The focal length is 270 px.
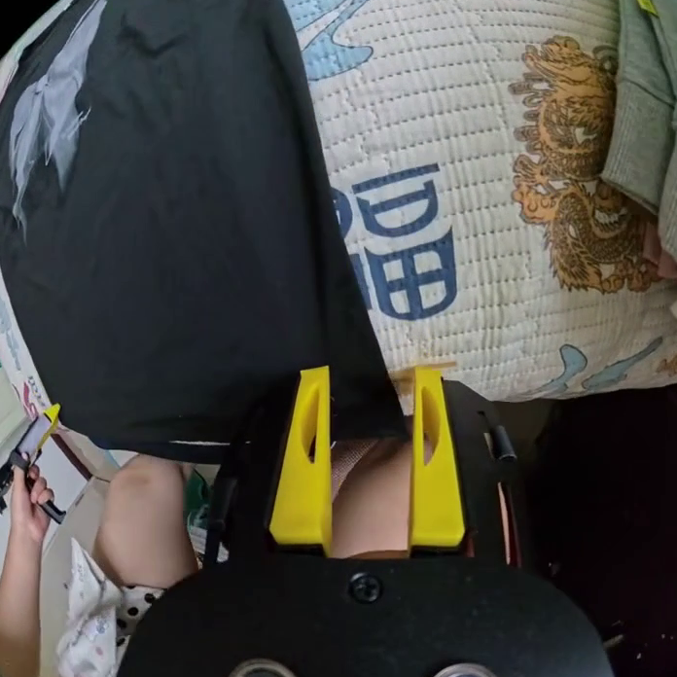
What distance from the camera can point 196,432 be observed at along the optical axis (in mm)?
256

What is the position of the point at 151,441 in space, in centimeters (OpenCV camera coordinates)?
(-22.8, 11.2, 27.4)

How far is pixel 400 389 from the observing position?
0.21 meters

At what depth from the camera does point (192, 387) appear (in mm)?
218

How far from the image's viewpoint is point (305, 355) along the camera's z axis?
0.655ft

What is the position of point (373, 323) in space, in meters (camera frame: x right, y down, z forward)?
(0.023, -0.011, 0.188)

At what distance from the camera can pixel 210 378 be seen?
0.700 feet

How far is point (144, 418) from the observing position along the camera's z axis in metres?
0.25

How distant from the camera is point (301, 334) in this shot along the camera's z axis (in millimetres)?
193

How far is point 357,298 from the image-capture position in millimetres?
180

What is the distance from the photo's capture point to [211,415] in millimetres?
236
